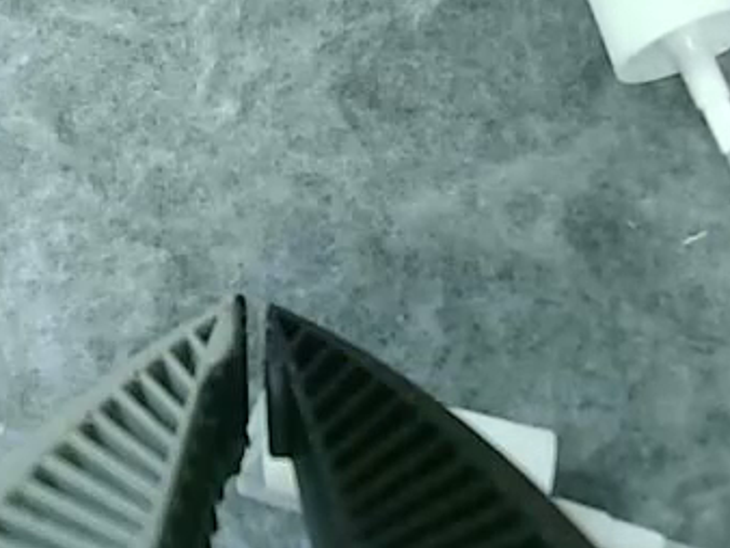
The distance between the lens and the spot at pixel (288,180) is 18 centimeters.
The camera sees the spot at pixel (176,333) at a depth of 13 centimeters.
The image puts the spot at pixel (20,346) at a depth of 18 centimeters.
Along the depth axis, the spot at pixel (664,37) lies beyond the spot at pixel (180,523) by 6 centimeters.
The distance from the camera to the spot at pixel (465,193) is 18 centimeters.
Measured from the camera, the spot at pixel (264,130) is 18 centimeters away.
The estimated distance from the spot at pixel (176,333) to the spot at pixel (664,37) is 9 centimeters.
